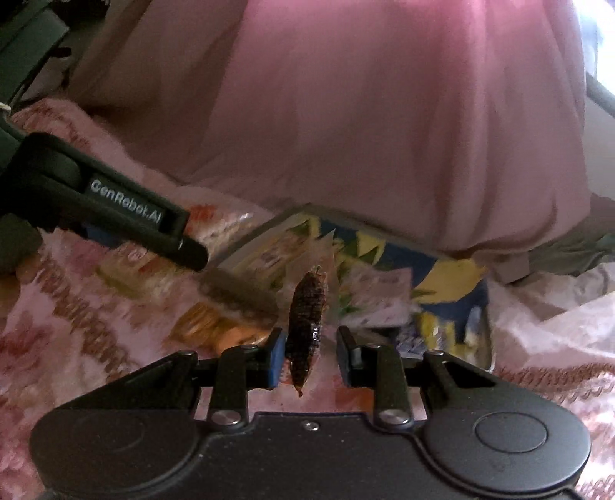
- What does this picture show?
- A black gripper holds a dark, elongated item in front of an open box of assorted packets on a floral bedspread, with a pink cloth hanging behind and another gripper arm at the left.
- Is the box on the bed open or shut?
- The box is open, with its contents showing.
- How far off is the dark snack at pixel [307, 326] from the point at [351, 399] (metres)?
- The distance is about 0.16 m.
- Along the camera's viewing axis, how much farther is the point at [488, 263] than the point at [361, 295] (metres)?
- 0.14 m more distance.
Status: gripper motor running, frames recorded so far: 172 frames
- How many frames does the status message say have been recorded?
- The status message says 172 frames have been recorded.
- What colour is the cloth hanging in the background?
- Dusty pink
